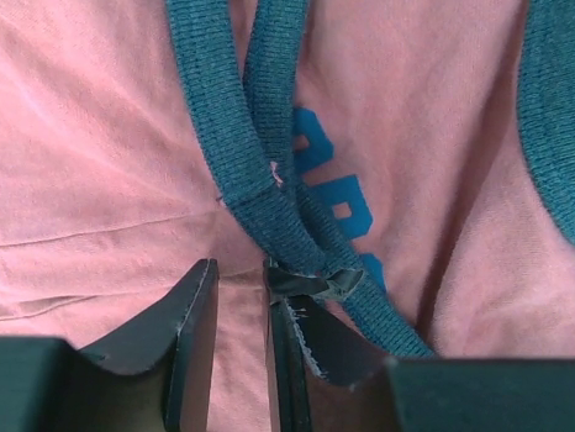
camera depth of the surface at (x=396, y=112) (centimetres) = 13.6
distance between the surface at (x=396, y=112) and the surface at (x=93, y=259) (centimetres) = 10.5
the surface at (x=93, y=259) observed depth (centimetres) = 15.4
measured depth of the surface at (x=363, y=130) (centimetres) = 13.9
